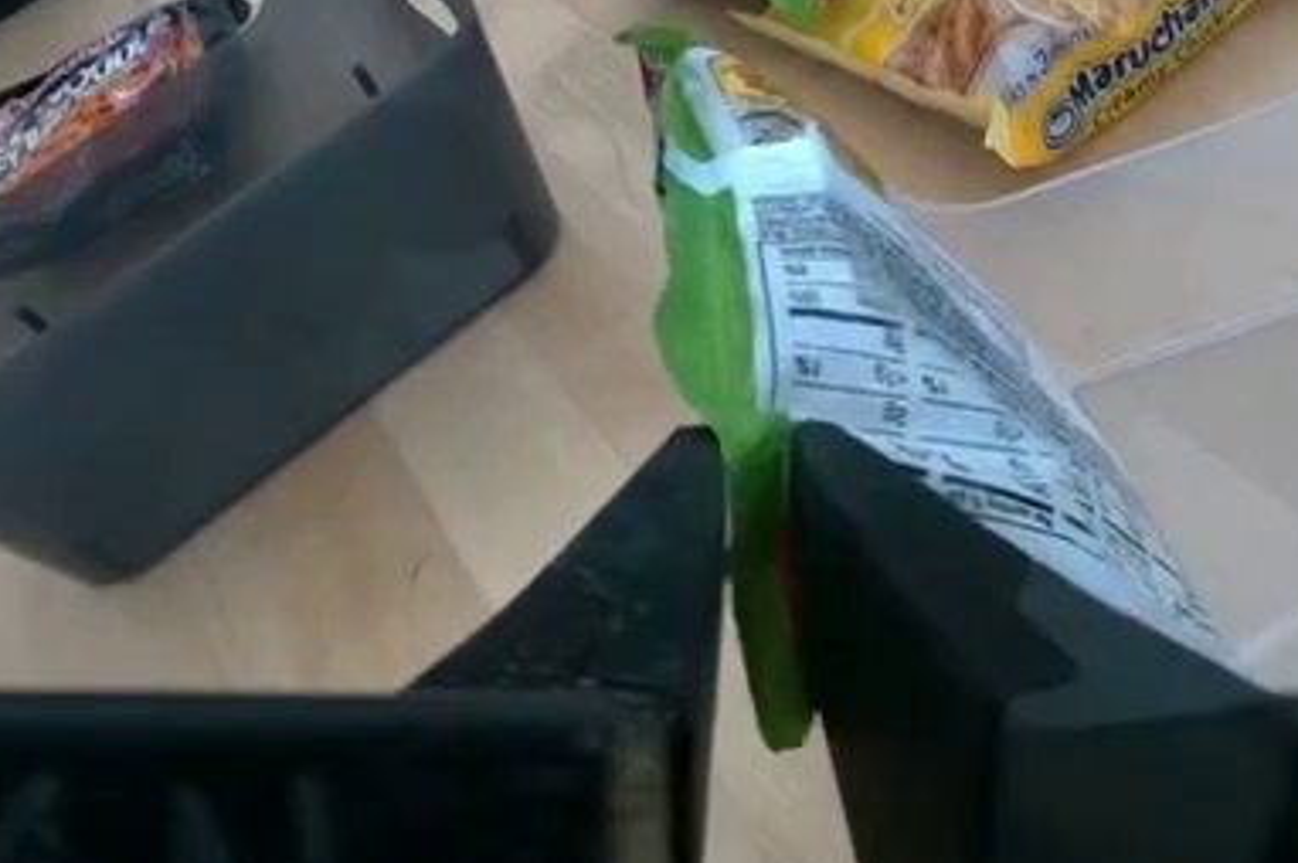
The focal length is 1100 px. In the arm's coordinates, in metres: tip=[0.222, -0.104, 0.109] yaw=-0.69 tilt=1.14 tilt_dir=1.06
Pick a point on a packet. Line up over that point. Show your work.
Packet: pixel (929, 392)
Going straight down, the gripper lands at: (954, 835)
Error right in the image ≈ 0.019 m (measured in the arm's xy plane; from this camera angle, the point appears left of the landing spot)
Error up in the image ≈ 0.007 m
Image right, in the arm's axes = (cos(yaw), sin(yaw)) = (cos(-0.69), sin(-0.69)) = (0.771, -0.637)
Image up, in the arm's axes = (-sin(yaw), cos(yaw)) = (0.637, 0.771)
Move = error right * image right + error up * image up = 0.019 * (0.771, -0.637) + 0.007 * (0.637, 0.771) = (0.019, -0.007) m
Target = tip + move = (0.222, -0.104) + (0.019, -0.007) = (0.241, -0.111) m
Length of the move = sqrt(0.019^2 + (-0.007)^2) = 0.02025 m
Already lined up (within 0.02 m)? 0.02025 >= 0.02, so no
